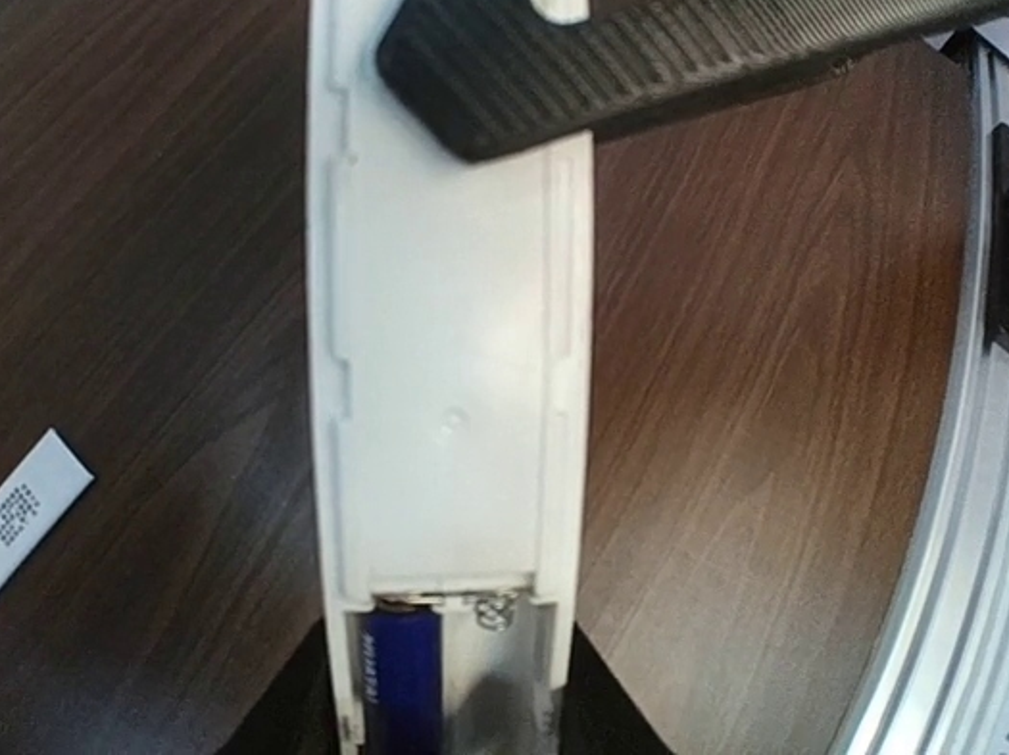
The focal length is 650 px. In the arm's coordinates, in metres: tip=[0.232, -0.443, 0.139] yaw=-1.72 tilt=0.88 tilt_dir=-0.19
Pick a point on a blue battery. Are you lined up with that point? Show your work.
Blue battery: at (393, 679)
Spot straight below the gripper: (446, 648)
Error right in the picture ≈ -0.008 m
Error up in the picture ≈ -0.002 m
Picture right, in the arm's axes = (cos(yaw), sin(yaw)) = (cos(-1.72), sin(-1.72)) = (-0.149, -0.989)
Picture up, in the arm's axes = (-sin(yaw), cos(yaw)) = (0.989, -0.149)
Move = error right × picture right + error up × picture up = -0.008 × (-0.149, -0.989) + (-0.002) × (0.989, -0.149) = (-0.001, 0.008) m
Goal = tip + move = (0.232, -0.443) + (-0.001, 0.008) = (0.231, -0.435) m
Distance to move = √((-0.001)² + 0.008²) = 0.008 m
Lined up (within 0.02 m)? 0.008 < 0.02, so yes
